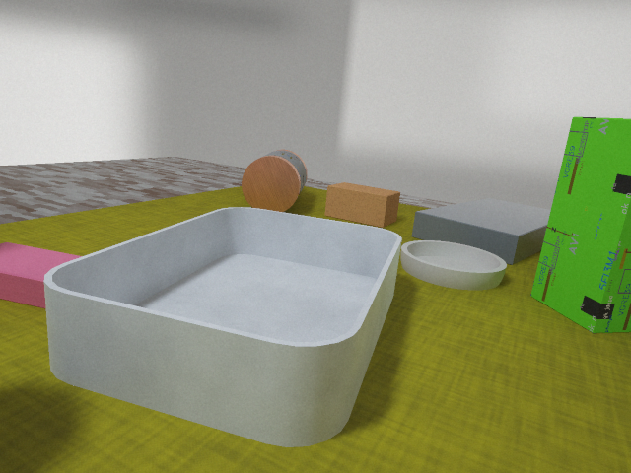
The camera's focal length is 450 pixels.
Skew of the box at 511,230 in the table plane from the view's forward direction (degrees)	41
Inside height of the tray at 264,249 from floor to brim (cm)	3.8
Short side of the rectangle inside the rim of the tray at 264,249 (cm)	13.2
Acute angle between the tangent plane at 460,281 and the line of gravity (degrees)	10
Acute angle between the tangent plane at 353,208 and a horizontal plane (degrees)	90
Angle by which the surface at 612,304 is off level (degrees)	90
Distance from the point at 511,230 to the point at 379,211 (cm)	14.0
